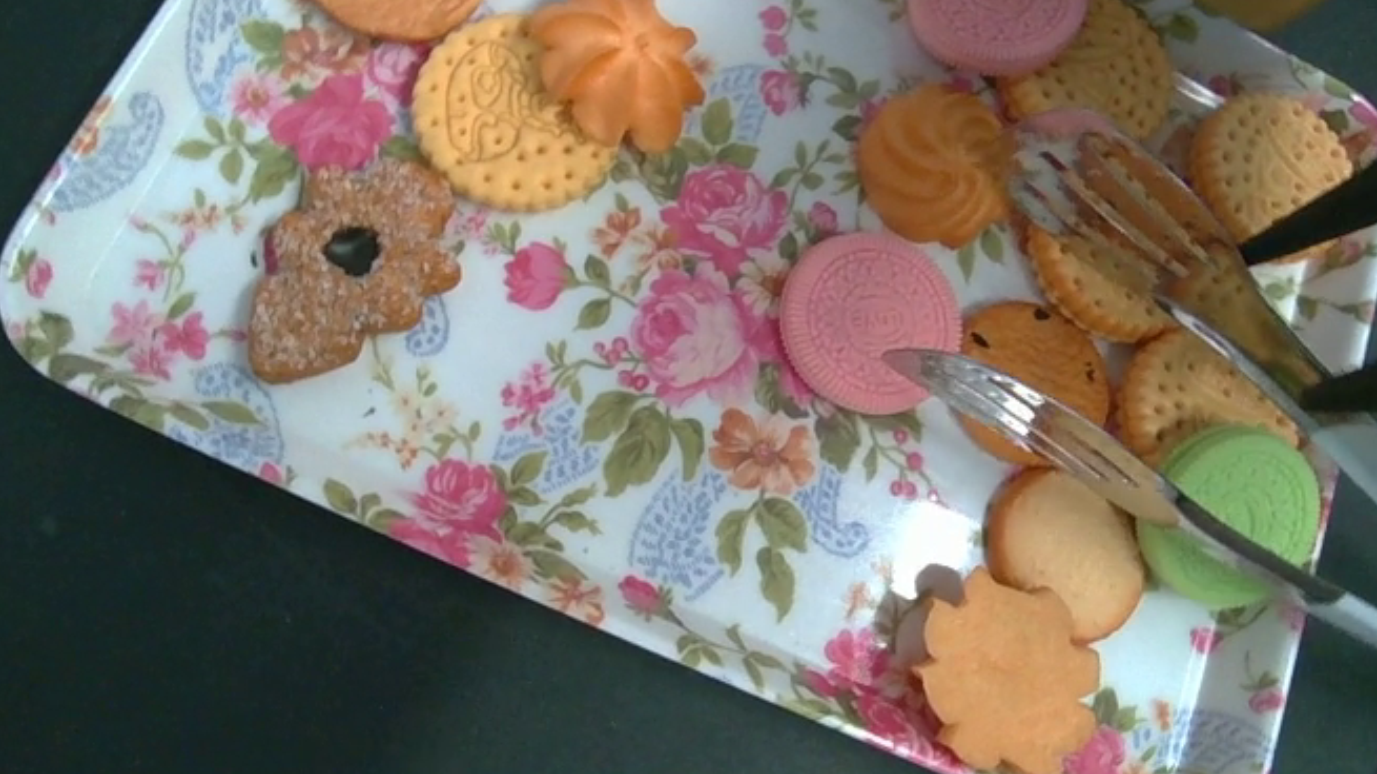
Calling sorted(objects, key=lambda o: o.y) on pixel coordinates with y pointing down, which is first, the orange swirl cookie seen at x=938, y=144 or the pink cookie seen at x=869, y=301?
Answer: the orange swirl cookie
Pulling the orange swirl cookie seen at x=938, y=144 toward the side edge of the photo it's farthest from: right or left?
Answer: left
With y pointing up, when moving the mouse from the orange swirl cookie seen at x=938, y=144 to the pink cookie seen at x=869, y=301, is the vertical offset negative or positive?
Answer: negative
